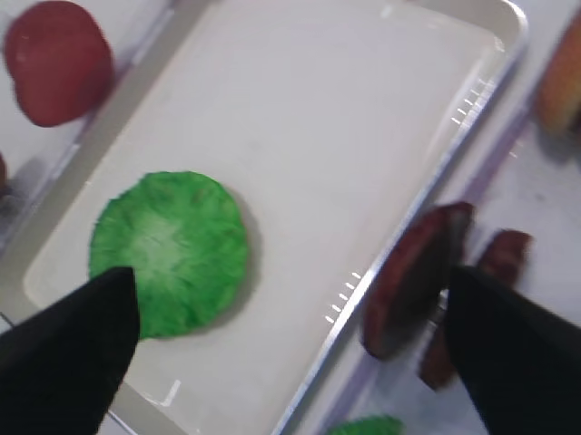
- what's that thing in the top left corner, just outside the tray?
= it's a red, roundish piece that looks like a toy tomato slice.
- Where along the depth axis is the spot at pixel 313,404, counting from the camera? Report lengths in cm. Number only.
= 28.8
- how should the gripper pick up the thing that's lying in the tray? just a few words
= pinch gently across its edges
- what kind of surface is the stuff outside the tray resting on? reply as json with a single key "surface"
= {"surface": "plain, light greyish surface"}
